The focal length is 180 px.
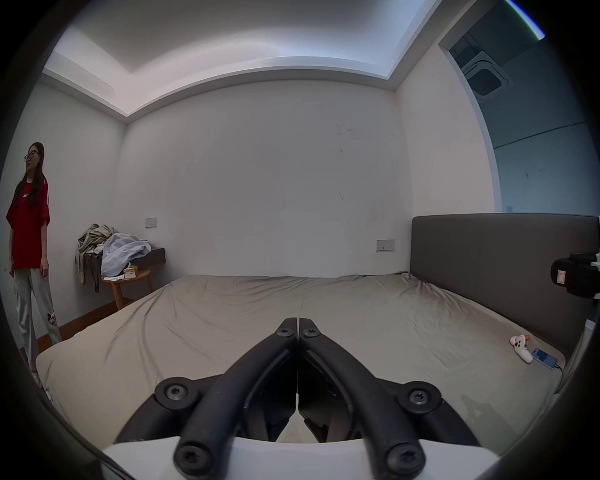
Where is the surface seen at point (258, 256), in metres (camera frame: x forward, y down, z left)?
(1.372, 0.121, 0.326)

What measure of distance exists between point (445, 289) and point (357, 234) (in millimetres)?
784

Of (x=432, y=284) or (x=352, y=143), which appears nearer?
(x=432, y=284)

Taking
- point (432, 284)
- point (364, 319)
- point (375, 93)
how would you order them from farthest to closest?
point (375, 93)
point (432, 284)
point (364, 319)

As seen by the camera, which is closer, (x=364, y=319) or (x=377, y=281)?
(x=364, y=319)

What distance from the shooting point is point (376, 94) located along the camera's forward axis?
125.6cm

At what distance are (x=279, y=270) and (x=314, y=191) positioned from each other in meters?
0.672

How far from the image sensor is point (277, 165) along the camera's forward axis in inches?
51.91

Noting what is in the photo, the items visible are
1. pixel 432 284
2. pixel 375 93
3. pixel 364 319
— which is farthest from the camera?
pixel 375 93

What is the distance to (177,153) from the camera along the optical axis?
129.2 cm

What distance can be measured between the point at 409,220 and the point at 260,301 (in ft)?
4.389

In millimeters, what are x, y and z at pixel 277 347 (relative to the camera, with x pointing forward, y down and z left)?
(75, 51, 11)

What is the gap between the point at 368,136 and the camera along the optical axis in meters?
1.299

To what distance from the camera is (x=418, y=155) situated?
1177 millimetres

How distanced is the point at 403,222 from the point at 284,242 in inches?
40.13

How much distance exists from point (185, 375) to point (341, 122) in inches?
72.26

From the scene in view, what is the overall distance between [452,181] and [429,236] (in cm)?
43.4

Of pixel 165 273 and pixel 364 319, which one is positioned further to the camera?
pixel 165 273

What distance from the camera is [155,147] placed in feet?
4.194

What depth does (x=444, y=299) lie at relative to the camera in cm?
78.4

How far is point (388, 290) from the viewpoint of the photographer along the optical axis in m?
1.043

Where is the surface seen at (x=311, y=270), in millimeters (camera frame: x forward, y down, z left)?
(1385, 234, -89)

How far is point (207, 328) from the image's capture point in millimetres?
621
